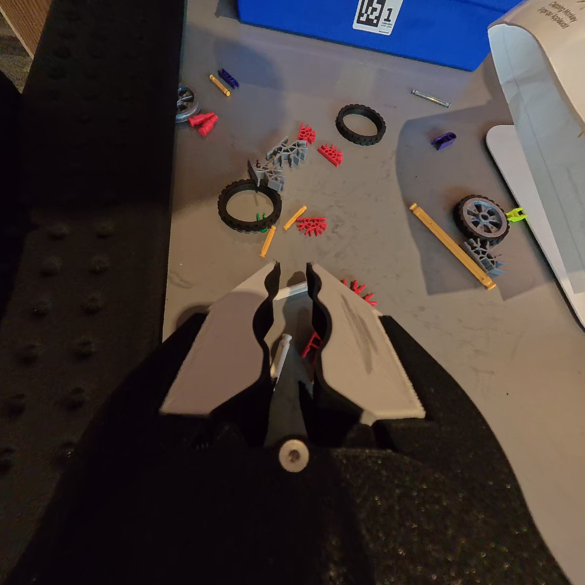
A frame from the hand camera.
how far away is pixel (7, 431) from the camera in this shot
About 111 millimeters from the camera.
Does pixel (416, 392) appear deeper in the image than pixel (253, 120)? Reply YES or NO.
NO
Estimate how far from the lens pixel (581, 231) is.
Maybe 147 millimeters.
